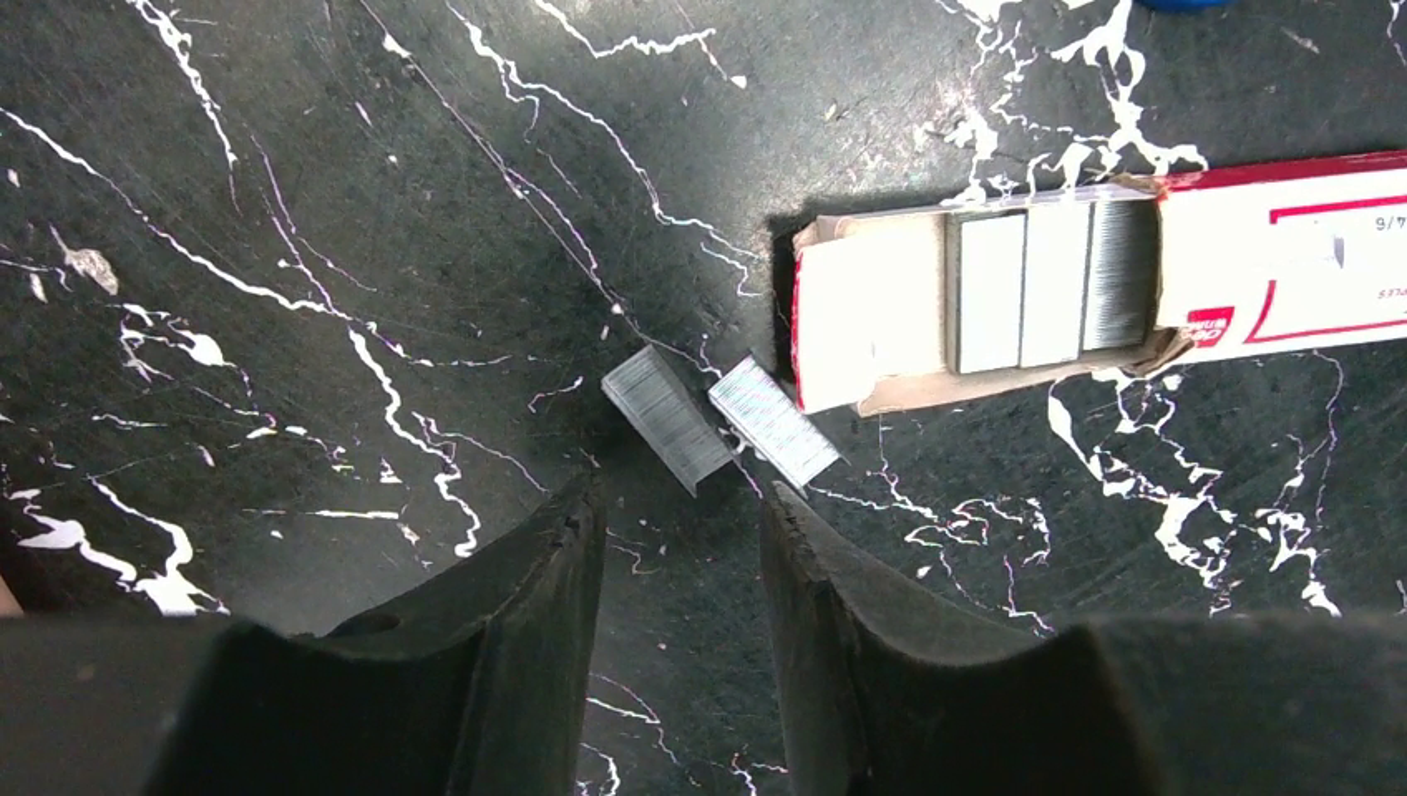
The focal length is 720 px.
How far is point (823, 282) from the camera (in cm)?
13.2
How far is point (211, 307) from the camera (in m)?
0.14
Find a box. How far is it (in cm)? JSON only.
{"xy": [1281, 232], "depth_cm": 12.8}
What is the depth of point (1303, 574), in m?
0.19
